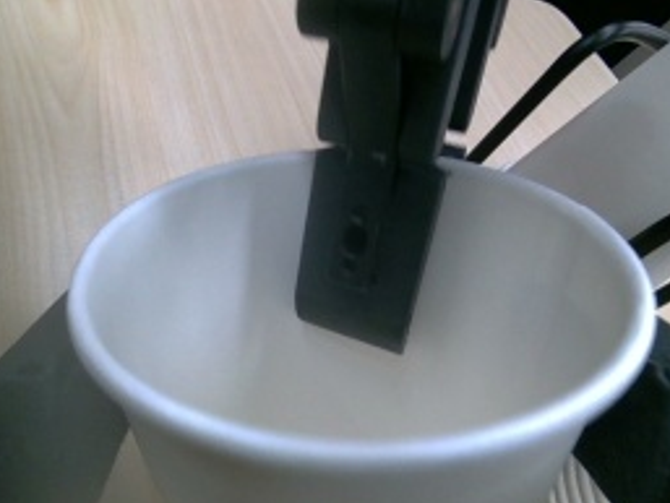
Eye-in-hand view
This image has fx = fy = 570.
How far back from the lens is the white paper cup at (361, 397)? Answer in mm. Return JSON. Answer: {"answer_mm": 101}
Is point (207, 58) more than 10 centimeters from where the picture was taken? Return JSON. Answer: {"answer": true}
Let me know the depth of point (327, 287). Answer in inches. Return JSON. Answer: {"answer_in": 3.6}
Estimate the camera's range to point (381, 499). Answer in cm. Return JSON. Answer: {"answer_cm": 5.1}
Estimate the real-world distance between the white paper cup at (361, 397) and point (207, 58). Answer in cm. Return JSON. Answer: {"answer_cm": 24.6}
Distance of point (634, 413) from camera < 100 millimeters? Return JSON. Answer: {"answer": true}
